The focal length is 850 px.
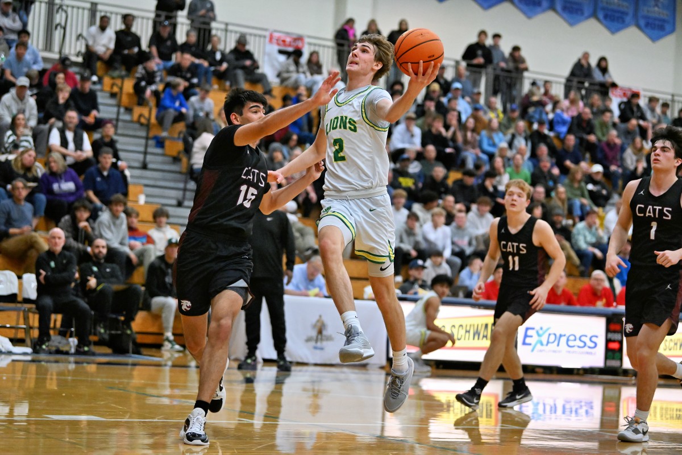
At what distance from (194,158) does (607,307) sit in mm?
7869

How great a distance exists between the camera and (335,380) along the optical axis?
10.2 meters

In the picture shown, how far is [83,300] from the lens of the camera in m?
11.9

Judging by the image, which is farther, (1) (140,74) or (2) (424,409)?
(1) (140,74)

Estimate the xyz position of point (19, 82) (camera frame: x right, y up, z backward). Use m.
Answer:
(-5.61, 2.52, -14.85)

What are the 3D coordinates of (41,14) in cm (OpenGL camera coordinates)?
(-721, 512, -2052)

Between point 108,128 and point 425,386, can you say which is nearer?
point 425,386

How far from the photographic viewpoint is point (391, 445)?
514 cm

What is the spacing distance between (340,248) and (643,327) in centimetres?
245

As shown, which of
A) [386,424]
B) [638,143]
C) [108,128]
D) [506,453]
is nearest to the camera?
[506,453]

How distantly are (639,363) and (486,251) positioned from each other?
983cm

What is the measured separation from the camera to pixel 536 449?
17.2ft

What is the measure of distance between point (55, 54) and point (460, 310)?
1236 cm

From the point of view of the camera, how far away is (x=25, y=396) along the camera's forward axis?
21.1 ft

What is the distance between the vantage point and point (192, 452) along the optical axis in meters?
4.47

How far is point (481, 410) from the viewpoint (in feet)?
25.6

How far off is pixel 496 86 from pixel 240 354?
46.7 feet

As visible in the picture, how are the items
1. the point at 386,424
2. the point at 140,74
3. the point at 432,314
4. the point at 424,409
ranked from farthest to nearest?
the point at 140,74 > the point at 432,314 > the point at 424,409 > the point at 386,424

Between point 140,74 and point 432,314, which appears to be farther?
point 140,74

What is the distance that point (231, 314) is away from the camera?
204 inches

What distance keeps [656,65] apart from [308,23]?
1313cm

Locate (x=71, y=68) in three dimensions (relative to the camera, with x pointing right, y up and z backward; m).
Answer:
(-5.90, 3.48, -18.69)

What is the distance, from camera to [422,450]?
496cm
